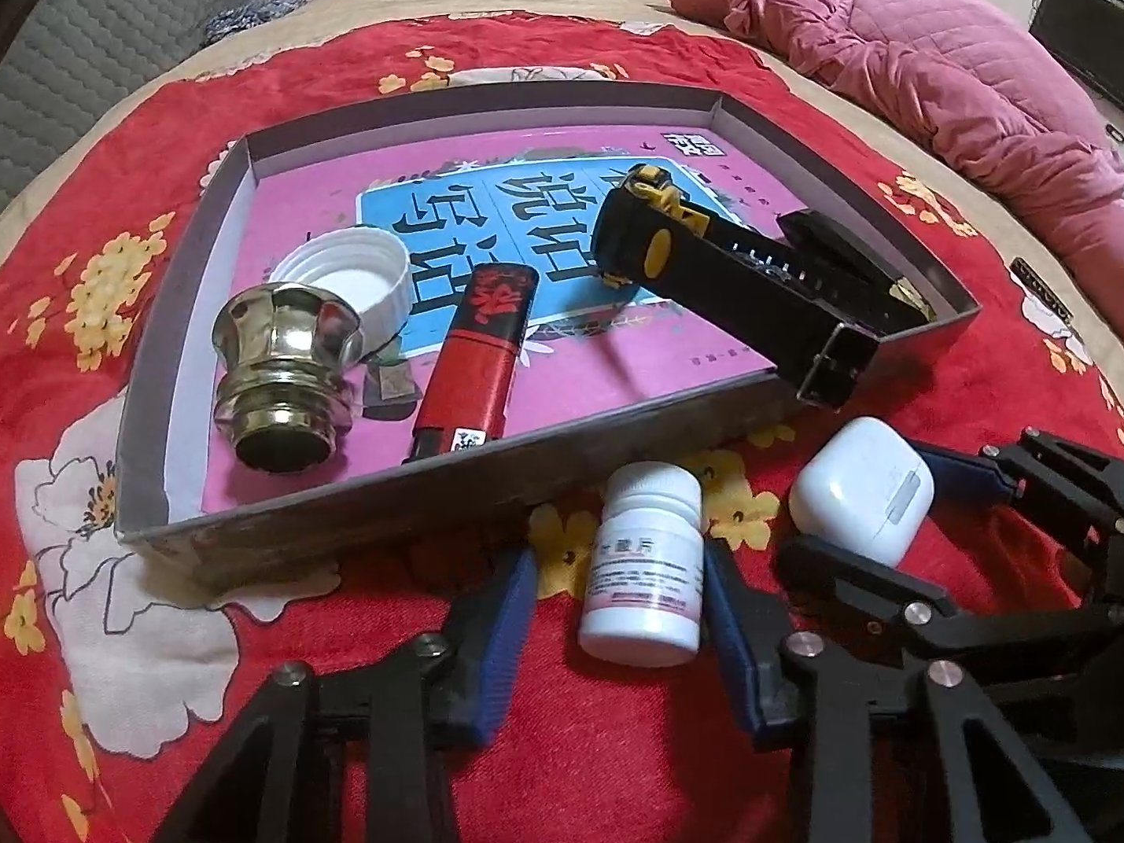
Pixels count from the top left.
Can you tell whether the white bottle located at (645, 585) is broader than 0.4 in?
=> Yep
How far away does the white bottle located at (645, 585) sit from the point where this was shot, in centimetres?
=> 9.5 cm
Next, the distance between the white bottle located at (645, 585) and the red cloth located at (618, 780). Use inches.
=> 1.8 in
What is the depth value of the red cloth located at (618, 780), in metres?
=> 0.086 m
